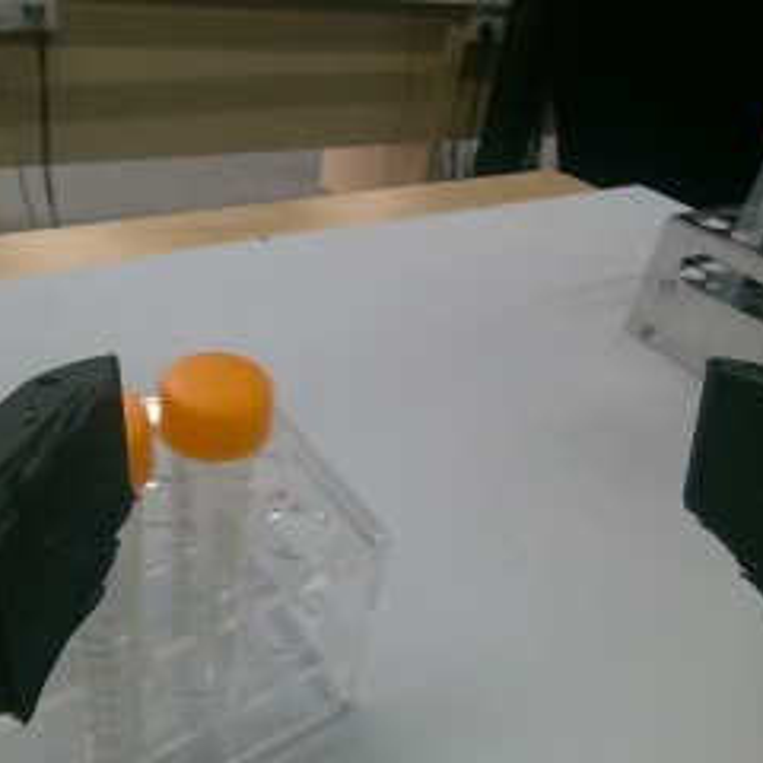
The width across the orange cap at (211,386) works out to 0.019 m.
